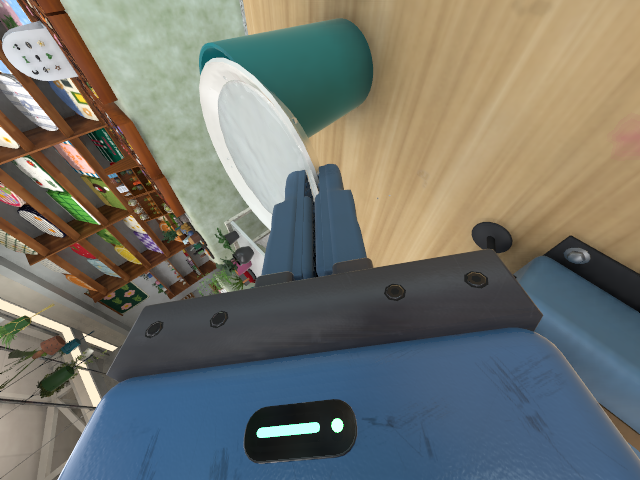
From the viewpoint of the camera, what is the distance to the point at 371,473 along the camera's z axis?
3.9 cm

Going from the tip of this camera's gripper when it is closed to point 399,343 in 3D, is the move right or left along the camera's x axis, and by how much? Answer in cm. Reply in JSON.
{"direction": "right", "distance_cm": 1.7}

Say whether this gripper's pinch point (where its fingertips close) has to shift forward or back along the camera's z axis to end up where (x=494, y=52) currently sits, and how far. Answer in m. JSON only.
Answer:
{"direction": "forward", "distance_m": 0.029}

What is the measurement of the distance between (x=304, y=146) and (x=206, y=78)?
0.09m

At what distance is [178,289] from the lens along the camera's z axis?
6039 millimetres

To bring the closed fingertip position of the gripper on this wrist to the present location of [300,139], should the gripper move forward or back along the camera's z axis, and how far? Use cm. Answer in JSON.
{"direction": "back", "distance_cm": 2.5}

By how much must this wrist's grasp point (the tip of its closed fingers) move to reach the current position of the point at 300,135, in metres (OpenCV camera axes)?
(-0.008, -0.022, -0.021)

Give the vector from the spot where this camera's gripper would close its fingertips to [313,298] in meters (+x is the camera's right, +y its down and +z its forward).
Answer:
(0.000, 0.042, -0.086)

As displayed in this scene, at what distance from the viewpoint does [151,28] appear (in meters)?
1.33

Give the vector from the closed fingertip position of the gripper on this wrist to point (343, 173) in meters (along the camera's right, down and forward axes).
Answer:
(0.034, -0.064, 0.222)

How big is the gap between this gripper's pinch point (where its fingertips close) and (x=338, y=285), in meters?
0.09

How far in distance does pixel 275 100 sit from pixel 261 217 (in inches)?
5.02

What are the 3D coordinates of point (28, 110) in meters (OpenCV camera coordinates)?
(-2.970, -1.319, 2.729)

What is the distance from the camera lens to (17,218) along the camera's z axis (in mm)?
3366

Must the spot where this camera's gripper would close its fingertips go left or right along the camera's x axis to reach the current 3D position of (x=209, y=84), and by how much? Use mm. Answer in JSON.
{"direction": "left", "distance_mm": 68}

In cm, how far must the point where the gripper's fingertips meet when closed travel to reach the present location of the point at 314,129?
11.5

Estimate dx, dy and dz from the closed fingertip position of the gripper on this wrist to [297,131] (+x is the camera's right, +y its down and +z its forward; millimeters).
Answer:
(-9, -23, -23)

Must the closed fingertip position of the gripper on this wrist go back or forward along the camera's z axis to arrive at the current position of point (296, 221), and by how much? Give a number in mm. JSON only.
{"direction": "back", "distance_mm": 43}

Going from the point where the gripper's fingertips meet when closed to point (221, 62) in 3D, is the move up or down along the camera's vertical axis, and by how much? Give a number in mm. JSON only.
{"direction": "up", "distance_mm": 63}
